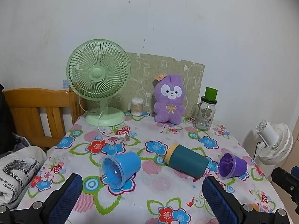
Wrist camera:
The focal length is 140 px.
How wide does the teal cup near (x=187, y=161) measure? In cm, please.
6.4 centimetres
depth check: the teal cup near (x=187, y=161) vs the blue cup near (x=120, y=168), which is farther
the teal cup
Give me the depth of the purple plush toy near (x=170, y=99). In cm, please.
58.3 centimetres
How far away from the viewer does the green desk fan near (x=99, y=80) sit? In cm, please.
42.4 centimetres
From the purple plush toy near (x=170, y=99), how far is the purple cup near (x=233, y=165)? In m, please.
0.372 metres
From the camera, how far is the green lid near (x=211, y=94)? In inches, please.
20.9 inches
